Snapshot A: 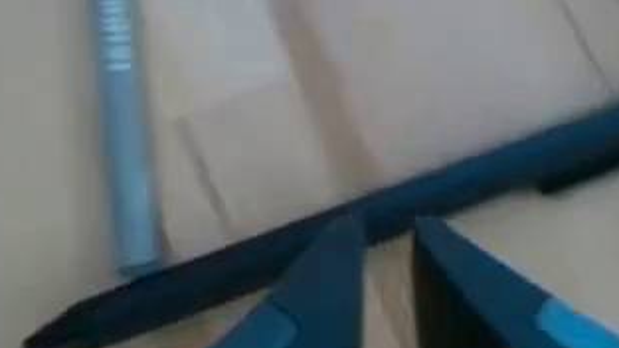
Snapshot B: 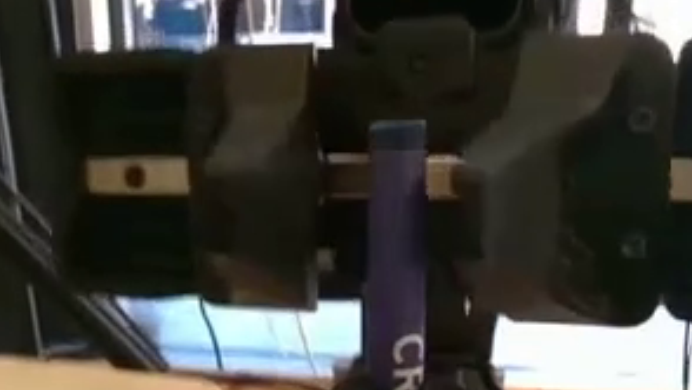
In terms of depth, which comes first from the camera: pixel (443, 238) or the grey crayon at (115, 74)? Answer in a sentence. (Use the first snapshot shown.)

Pretty sure it's pixel (443, 238).

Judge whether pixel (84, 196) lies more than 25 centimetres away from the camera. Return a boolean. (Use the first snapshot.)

False

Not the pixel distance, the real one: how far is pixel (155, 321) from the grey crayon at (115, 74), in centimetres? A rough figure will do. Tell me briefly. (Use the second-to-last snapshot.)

Just about 5 centimetres.

